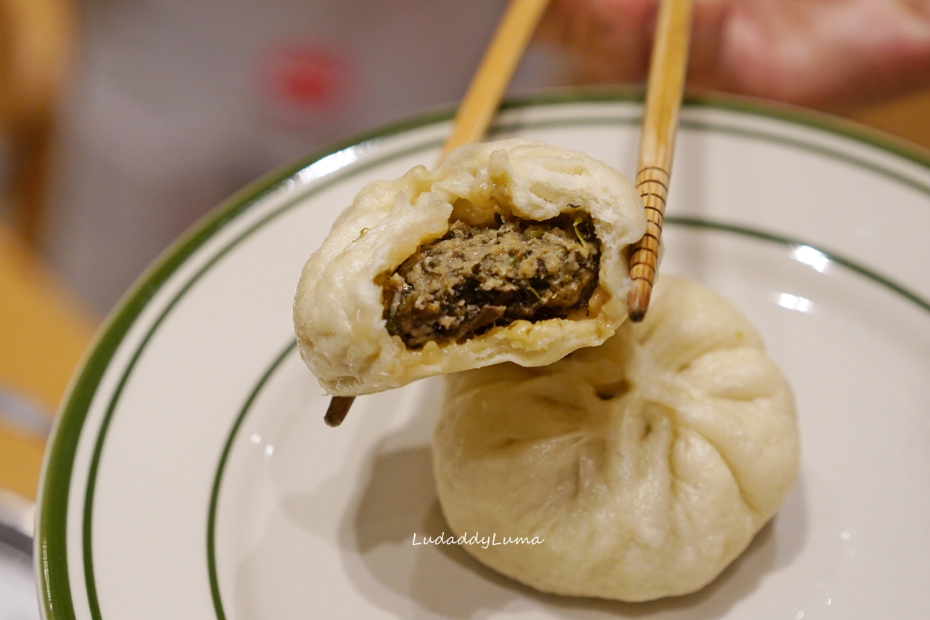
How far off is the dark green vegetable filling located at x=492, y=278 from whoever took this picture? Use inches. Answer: 7.7
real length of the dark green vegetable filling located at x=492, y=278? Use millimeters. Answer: 41
